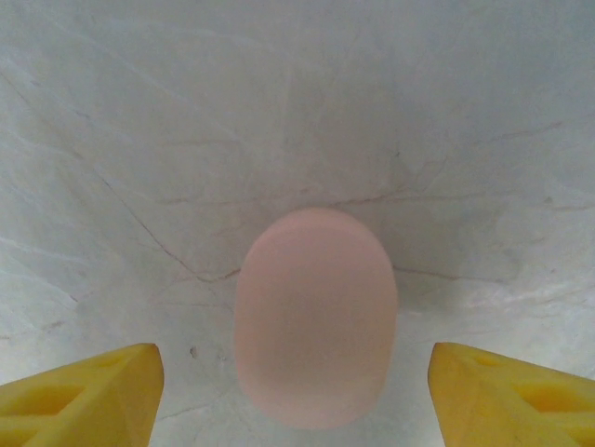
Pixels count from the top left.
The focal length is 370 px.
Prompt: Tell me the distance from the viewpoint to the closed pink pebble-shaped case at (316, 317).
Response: Around 0.088 m.

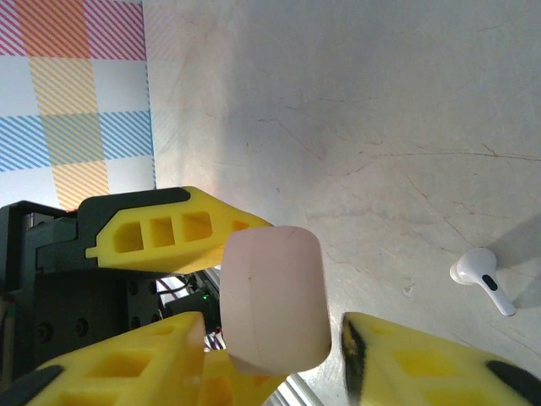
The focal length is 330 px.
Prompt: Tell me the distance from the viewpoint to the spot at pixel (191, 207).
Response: Around 0.118 m.

